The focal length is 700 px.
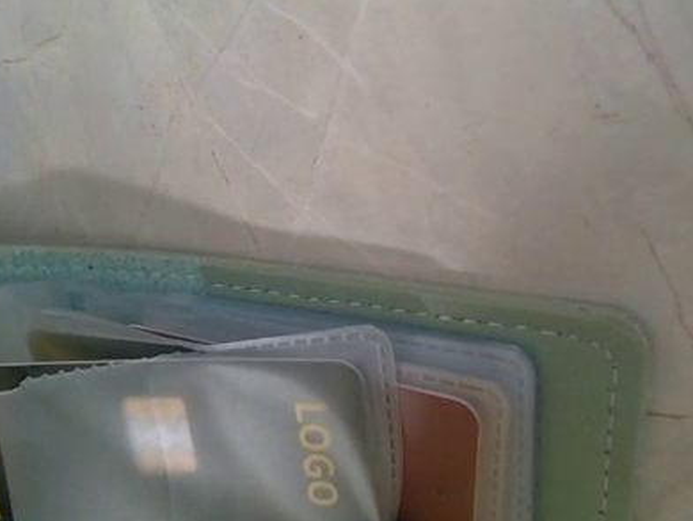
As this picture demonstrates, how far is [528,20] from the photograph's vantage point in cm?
6.7

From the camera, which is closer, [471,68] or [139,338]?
[471,68]

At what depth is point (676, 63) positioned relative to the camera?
0.203 ft

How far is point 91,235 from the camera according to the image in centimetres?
11.1

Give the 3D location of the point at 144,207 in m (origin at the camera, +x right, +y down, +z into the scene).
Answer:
(-0.029, -0.008, 0.103)

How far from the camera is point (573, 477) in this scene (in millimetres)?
82

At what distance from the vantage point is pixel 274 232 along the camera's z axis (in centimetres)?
9.2

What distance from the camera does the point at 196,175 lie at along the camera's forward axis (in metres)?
0.095

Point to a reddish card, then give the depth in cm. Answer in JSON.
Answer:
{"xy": [441, 448], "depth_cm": 8.5}

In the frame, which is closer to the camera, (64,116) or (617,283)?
(617,283)

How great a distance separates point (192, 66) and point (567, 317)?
2.14 inches

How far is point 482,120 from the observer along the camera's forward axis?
7.3 centimetres

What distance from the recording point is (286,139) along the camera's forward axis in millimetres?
86

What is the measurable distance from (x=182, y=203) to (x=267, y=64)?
25mm

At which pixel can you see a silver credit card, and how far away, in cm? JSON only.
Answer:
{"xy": [169, 468], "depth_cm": 9.2}

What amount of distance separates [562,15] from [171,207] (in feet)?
0.192

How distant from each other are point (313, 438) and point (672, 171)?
0.051 m

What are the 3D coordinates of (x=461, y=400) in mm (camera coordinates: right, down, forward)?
(14, 17, 83)
